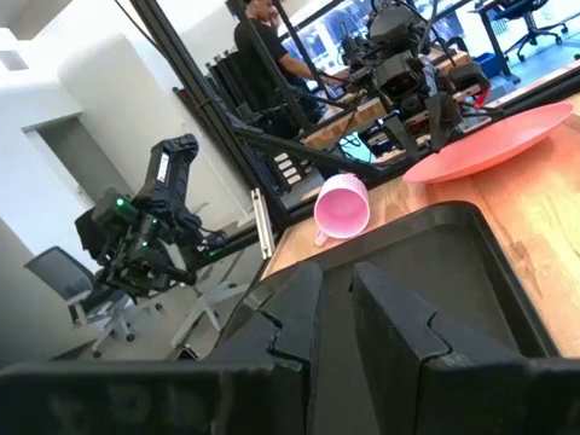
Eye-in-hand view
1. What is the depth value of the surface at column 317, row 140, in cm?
about 180.4 cm
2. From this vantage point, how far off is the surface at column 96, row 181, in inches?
about 174.0 in
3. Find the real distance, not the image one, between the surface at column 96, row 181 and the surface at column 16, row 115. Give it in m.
about 0.951 m
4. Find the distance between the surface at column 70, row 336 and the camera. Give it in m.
about 3.640 m
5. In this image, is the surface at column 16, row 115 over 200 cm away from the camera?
yes
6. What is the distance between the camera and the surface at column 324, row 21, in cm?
about 340.8 cm
